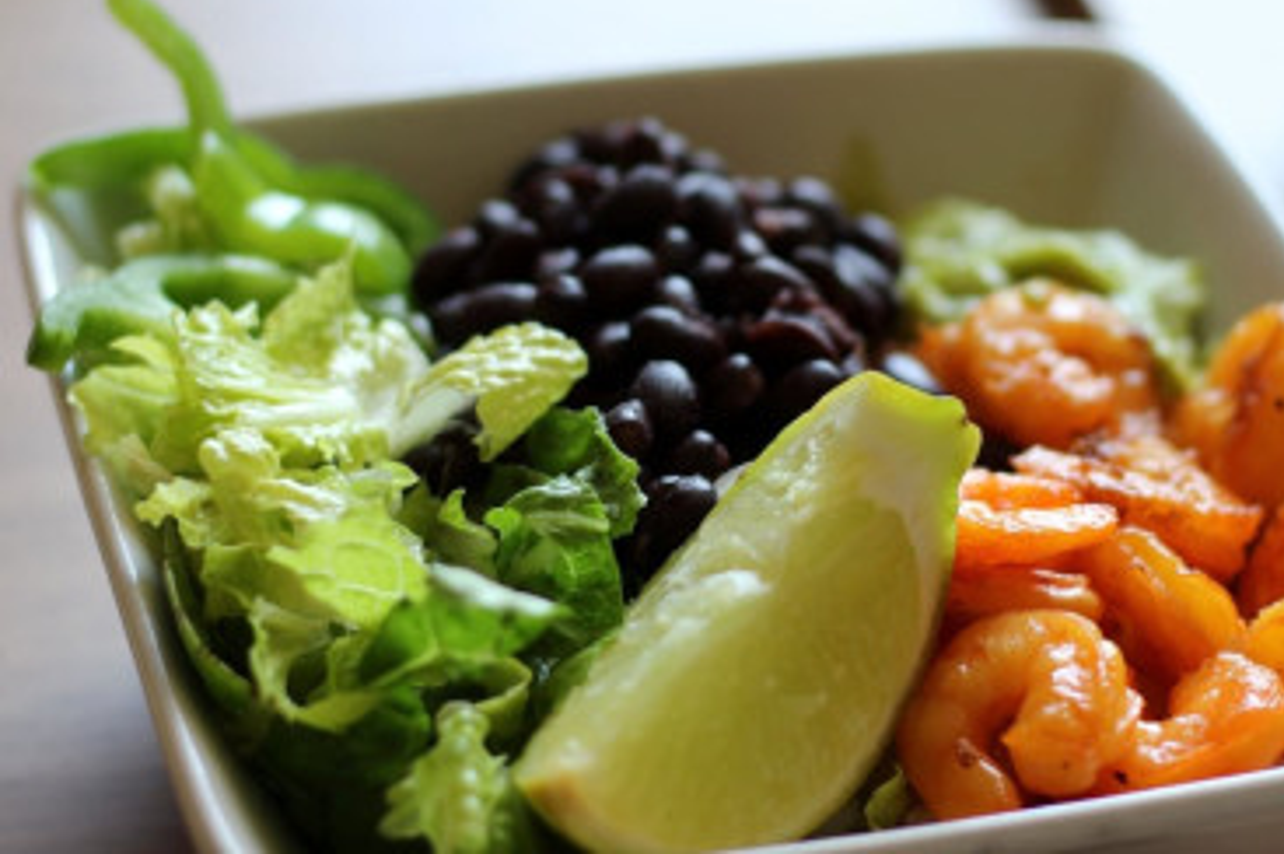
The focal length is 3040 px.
I'm about to grab the pile of black beans. How wide is it?
Answer: around 0.054 m
Estimate the distance from the camera to the pile of black beans.
Answer: around 0.372 m
Could you work out the distance between the cooked shrimp near (1016, 715) and the black bean near (484, 309)?
Answer: around 0.090 m
need width of the cooked shrimp near (1016, 715)
Answer: around 0.026 m
